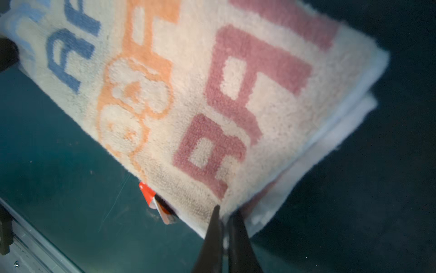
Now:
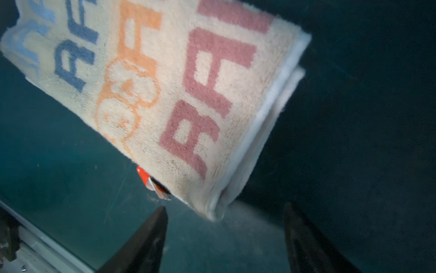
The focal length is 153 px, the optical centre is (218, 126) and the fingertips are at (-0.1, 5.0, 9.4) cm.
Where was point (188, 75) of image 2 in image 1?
[212, 84]
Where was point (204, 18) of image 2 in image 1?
[239, 13]
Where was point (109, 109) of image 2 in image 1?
[113, 118]
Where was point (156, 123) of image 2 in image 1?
[167, 139]
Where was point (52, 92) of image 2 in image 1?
[47, 90]
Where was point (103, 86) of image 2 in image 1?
[102, 89]
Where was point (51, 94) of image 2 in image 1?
[47, 93]
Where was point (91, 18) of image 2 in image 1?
[92, 3]
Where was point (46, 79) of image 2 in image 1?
[40, 75]
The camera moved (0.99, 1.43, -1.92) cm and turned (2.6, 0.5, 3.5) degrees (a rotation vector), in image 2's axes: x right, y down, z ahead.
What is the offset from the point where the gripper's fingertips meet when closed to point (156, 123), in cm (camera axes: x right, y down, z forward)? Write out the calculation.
Same point in image 1: (167, 139)
Lens distortion: small
With the camera's turn undone = (167, 139) rotated by (-2.6, -0.5, -3.5) degrees = (166, 149)
Shift in y = 149 - 123 = 26 px
Pixels from centre = 149 - 126 = 23 px
Depth = (focal length * move down - pixels from centre * move ahead) / shift = (153 * 1.43 - 23 * (-1.92)) / 26 = (218.79 - (-44.16)) / 26 = 262.95 / 26 = 10.1 cm
Right of the camera = (x - centre x) * depth / focal length = (156 - 218) * 10.1 / 153 = -4.1 cm
Down from the camera = (y - centre y) * depth / focal length = (123 - 126) * 10.1 / 153 = -0.2 cm
Offset = (right, down, depth) - fingertips = (-4.1, -0.2, 10.1) - (-0.1, 5.0, 9.4) = (-4.0, -5.2, 0.7) cm
If I closed now, would that point be between the fingertips? no
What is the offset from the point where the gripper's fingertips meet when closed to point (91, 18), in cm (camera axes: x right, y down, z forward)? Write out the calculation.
Same point in image 1: (92, 3)
Lens distortion: small
With the camera's turn undone = (92, 3) rotated by (-2.6, -0.5, -3.5) degrees = (87, 21)
Shift in x = 87 - 91 = -4 px, too small to triangulate
Depth by eye: about 12.0 cm
Right of the camera: about -10.1 cm
Down from the camera: about -7.9 cm
Offset = (right, down, depth) - fingertips = (-10.1, -7.9, 12.0) - (-0.1, 5.0, 9.4) = (-10.0, -12.9, 2.6) cm
If I closed now, would that point be between the fingertips? no
